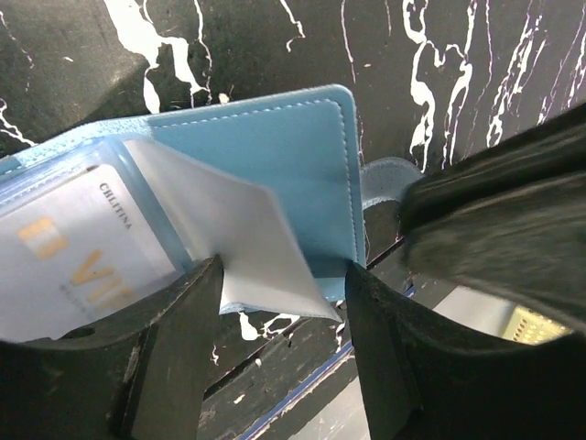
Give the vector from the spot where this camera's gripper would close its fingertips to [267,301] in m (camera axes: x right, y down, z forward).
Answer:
(-0.006, 0.015, 0.006)

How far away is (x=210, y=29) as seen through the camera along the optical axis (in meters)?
0.121

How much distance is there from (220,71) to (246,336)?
14.0 cm

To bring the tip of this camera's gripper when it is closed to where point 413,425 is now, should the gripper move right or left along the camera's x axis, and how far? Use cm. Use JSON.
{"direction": "right", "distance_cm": 2.8}

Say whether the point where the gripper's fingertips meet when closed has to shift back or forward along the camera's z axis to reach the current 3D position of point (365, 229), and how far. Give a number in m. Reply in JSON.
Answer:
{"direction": "forward", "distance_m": 0.085}

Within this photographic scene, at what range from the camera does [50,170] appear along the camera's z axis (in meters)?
0.105

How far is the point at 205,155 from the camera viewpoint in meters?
0.114

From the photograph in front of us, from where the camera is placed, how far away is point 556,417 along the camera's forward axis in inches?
1.48

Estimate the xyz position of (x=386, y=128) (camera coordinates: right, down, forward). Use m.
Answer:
(0.057, -0.053, 0.203)

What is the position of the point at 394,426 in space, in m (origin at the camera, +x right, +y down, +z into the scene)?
(0.025, 0.047, 0.082)

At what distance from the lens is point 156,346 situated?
7.7 cm

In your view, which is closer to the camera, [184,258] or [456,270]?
[456,270]

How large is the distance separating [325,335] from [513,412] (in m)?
0.227

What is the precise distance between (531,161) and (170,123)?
95 millimetres

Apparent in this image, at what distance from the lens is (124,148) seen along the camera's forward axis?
115mm

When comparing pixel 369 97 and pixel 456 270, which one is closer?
pixel 456 270

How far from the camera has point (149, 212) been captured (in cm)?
12.9

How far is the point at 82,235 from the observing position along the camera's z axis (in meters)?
0.114

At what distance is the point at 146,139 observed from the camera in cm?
11.3

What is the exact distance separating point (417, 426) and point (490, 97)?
0.268 metres

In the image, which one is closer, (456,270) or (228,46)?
(456,270)

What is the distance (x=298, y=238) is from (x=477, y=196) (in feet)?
0.213

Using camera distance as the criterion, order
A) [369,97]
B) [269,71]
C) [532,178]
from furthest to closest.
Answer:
[369,97], [269,71], [532,178]

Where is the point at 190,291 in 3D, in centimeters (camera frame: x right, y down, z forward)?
(-2.8, 2.0, 10.6)

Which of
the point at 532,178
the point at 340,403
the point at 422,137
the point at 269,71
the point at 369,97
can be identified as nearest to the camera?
the point at 532,178

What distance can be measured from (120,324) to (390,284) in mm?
249

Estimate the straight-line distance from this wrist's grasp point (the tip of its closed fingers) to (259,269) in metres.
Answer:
0.012
